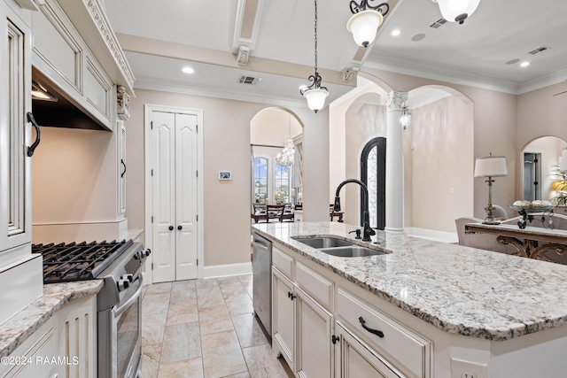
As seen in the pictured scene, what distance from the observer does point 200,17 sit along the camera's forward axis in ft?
10.0

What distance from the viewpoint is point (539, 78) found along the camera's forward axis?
568cm

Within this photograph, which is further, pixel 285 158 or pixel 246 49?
pixel 285 158

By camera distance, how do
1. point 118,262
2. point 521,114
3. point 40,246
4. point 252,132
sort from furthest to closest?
1. point 252,132
2. point 521,114
3. point 40,246
4. point 118,262

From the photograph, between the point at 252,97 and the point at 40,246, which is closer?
the point at 40,246

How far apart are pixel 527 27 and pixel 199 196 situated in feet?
18.1

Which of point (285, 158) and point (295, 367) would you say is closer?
point (295, 367)

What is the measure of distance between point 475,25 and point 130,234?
5.25 metres

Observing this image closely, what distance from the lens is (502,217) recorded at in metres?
5.00

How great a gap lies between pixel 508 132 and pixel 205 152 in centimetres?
662

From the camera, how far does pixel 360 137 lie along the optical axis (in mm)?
7328

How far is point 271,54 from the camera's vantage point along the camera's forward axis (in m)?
3.52

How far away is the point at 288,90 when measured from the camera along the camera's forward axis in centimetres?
416

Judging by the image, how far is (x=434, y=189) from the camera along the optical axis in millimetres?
7043

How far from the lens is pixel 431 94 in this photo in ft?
23.0

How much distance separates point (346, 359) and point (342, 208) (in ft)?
20.4

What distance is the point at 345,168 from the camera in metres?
7.05

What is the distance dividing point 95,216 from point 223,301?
5.61 ft

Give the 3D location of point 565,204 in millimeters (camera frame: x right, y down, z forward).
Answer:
(5169, 276, 4910)

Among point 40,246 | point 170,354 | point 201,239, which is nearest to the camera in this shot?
point 40,246

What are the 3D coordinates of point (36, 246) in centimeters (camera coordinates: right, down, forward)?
(-165, 38, 179)

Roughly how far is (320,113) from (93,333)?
430 centimetres

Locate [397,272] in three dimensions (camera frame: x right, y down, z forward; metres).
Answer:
(0.51, 0.37, 1.19)
